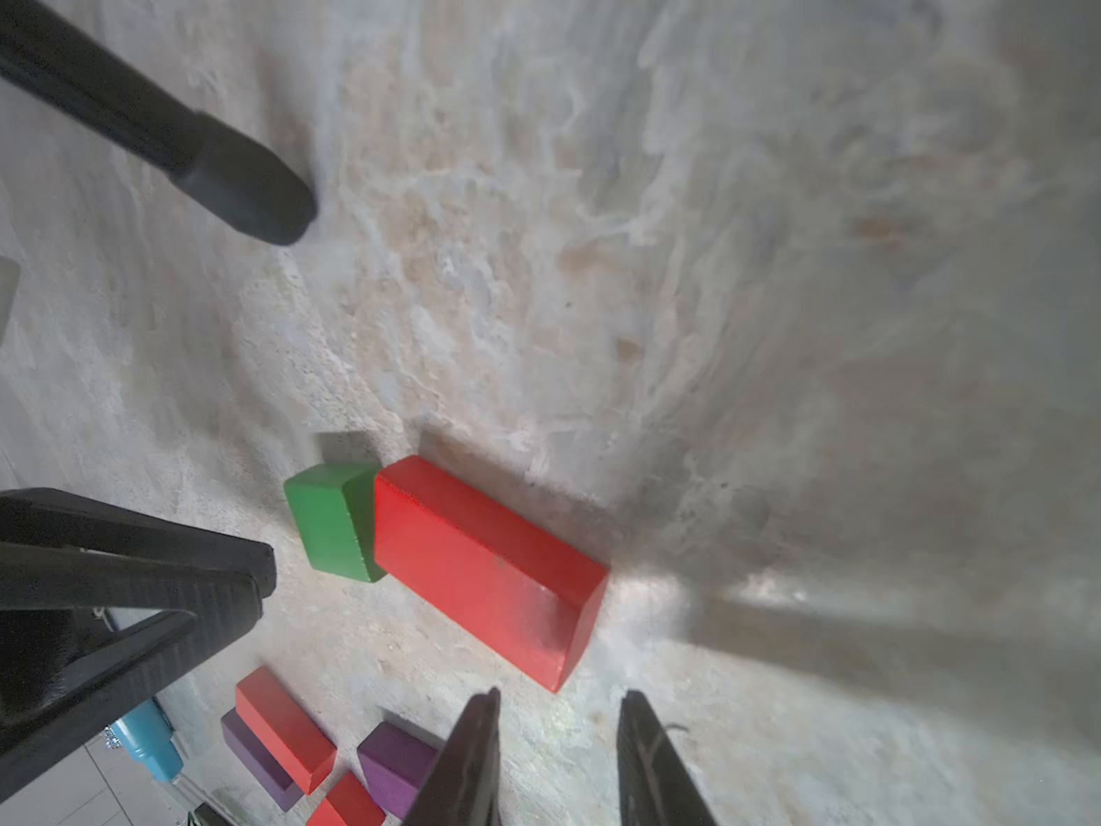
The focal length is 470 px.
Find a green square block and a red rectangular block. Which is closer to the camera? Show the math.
Green square block: pixel (331, 493), depth ~ 13.1 cm
Red rectangular block: pixel (340, 810), depth ~ 23.3 cm
Comparison: 13.1 < 23.3
Answer: green square block
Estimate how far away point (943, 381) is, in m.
0.067
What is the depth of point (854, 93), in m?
0.063
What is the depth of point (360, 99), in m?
0.102
